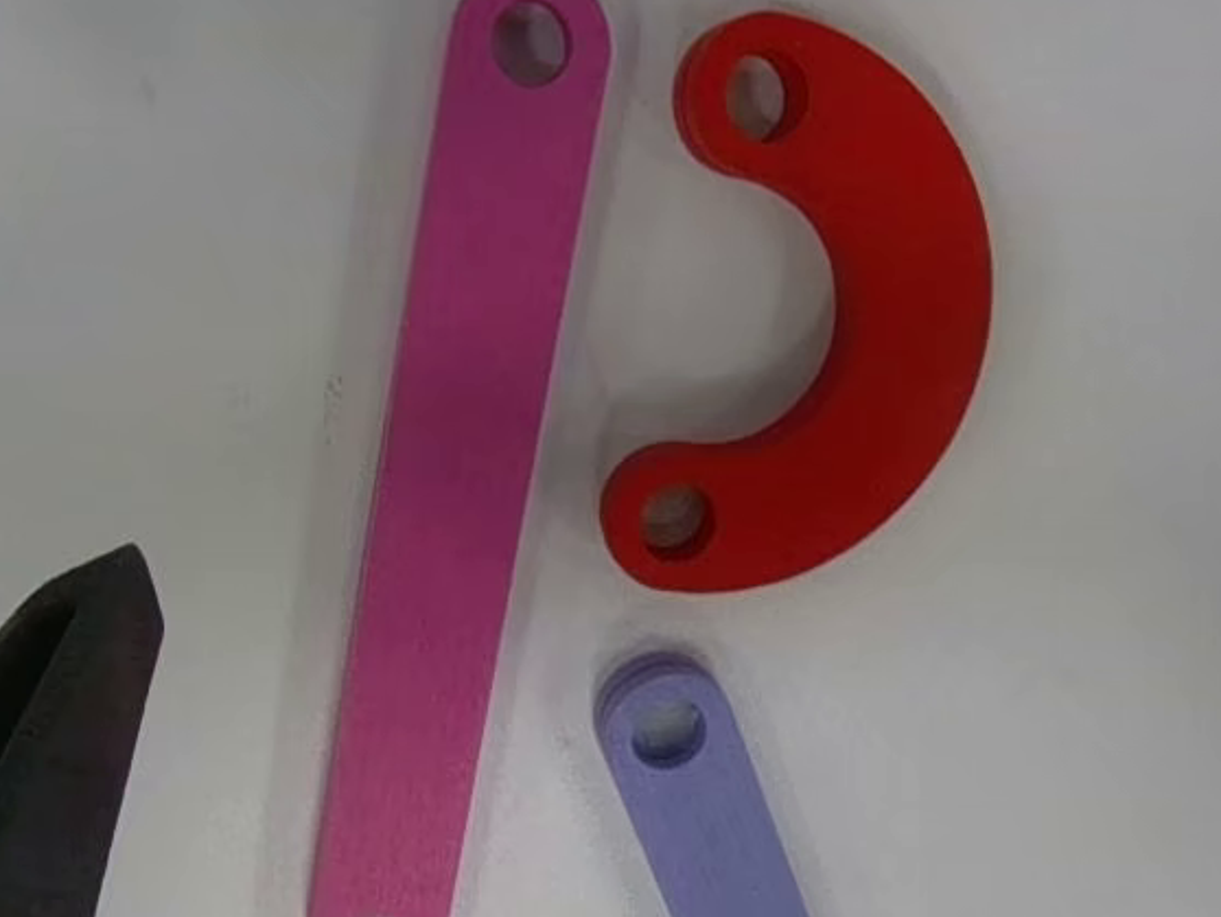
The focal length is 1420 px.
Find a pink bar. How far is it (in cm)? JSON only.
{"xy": [508, 149], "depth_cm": 15.9}
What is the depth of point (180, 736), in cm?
17.9
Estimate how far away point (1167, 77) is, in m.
0.179
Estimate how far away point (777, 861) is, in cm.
19.9
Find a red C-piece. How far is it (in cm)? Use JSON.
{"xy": [723, 511], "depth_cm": 17.9}
